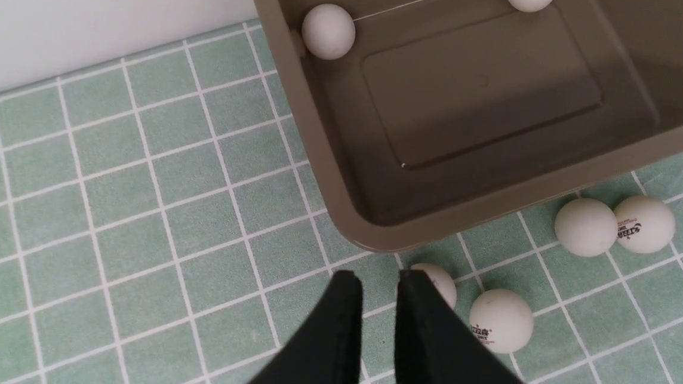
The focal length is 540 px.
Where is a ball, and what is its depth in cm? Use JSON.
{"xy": [501, 311], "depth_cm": 33.6}
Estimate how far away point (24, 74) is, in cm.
39.0
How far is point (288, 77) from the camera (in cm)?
31.8
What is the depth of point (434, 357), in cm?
8.1
